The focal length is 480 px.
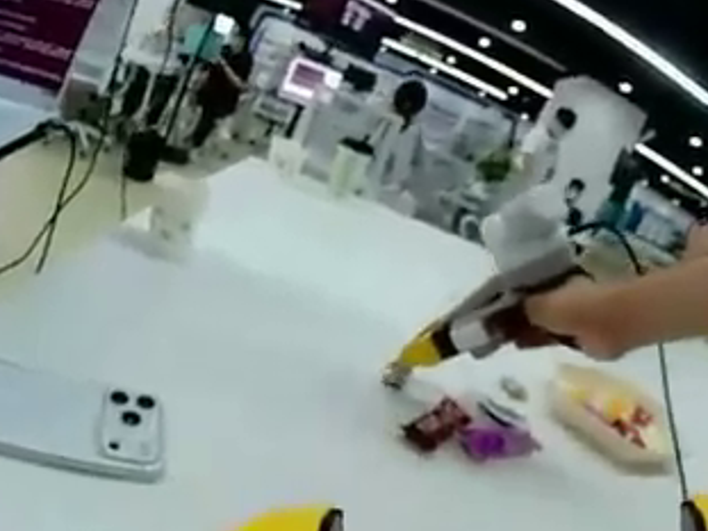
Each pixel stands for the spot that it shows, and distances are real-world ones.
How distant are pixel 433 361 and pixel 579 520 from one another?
19.4 cm

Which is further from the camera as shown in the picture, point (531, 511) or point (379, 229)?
point (379, 229)

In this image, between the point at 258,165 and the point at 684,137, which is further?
the point at 684,137

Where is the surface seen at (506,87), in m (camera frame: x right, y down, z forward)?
(1.628, -2.037, 5.020)

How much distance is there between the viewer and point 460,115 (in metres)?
5.272

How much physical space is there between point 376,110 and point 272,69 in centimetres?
368.4

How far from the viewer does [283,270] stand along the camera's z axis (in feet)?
2.096

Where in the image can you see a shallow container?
(613, 413)

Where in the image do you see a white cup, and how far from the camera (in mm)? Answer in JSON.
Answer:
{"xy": [176, 208], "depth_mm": 517}

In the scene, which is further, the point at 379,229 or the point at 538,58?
the point at 538,58

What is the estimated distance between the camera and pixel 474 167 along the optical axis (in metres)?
3.109

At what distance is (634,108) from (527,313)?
510.3 centimetres

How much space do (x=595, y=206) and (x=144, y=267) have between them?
4.879m

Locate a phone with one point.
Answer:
(64, 418)

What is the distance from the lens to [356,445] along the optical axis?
14.35 inches

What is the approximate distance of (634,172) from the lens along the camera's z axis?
429.6cm

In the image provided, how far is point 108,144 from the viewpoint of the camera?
3.573 meters

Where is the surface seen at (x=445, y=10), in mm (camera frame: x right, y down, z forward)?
(901, -3056, 5159)

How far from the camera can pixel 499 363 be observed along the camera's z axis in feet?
1.986

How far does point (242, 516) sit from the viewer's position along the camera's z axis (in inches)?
10.31
